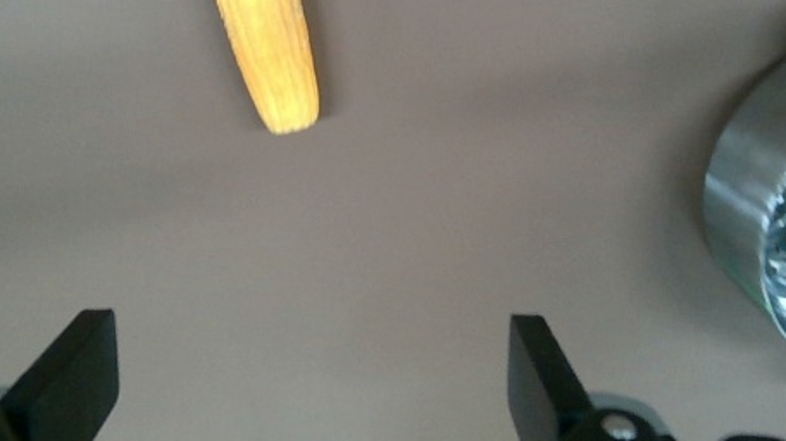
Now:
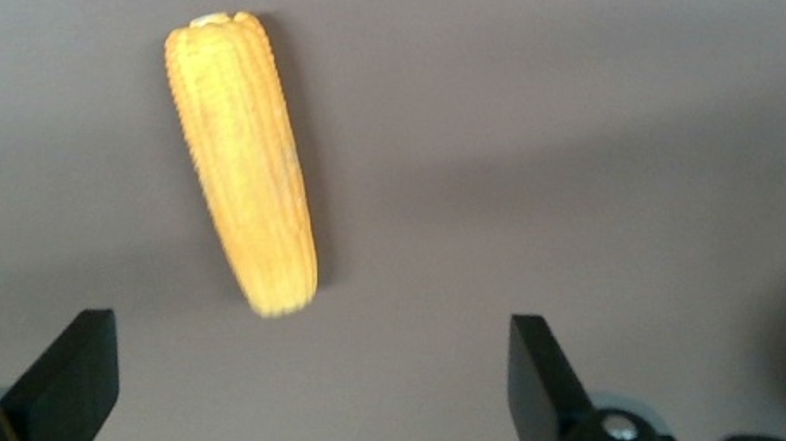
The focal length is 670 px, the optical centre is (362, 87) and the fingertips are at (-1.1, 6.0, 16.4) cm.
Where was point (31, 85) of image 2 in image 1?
out of view
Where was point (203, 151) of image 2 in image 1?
[228, 0]
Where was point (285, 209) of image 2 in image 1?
[293, 48]
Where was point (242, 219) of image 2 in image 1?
[259, 55]
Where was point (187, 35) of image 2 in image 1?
out of view
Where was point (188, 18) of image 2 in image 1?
out of view
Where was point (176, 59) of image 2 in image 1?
out of view
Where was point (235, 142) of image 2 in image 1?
out of view
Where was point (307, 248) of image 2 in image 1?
[311, 80]
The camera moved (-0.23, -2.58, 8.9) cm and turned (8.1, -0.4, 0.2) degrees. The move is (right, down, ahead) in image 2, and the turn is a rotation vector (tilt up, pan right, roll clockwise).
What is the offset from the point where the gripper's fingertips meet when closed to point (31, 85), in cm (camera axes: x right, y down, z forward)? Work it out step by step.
Same point in image 1: out of view, so can't triangulate
Depth ≈ 35.6 cm
Right of the camera ≈ -17.8 cm
Down from the camera ≈ -0.1 cm
From the fingertips = (right, down, depth) − fingertips = (-17.8, -0.1, 35.6) − (-1.1, 6.0, 16.4) = (-16.7, -6.1, 19.2) cm
Between the fingers? no
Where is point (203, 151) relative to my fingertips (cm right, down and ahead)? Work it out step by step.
Same point in image 1: (228, 0)
Lens distortion: small
With the camera's turn undone = (228, 0) rotated by (-8.1, 0.4, -0.2) degrees = (234, 96)
Disparity in y = 96 − 151 = -55 px
Pixels from centre = 96 − 87 = 9 px
Depth = (focal length × move down − pixels from centre × move ahead) / disparity = (670 × (-2.58) − 9 × 8.9) / (-55) = (-1728.6 − 80.1) / (-55) = -1808.7 / (-55) = 32.9 cm
Right of the camera = (x − centre x) × depth / focal length = (203 − 362) × 32.9 / 670 = -7.8 cm
Down from the camera = (y − centre y) × depth / focal length = (151 − 87) × 32.9 / 670 = 3.1 cm
From the fingertips = (right, down, depth) − fingertips = (-7.8, 3.1, 32.9) − (-1.1, 6.0, 16.4) = (-6.7, -2.9, 16.5) cm
Between the fingers? no
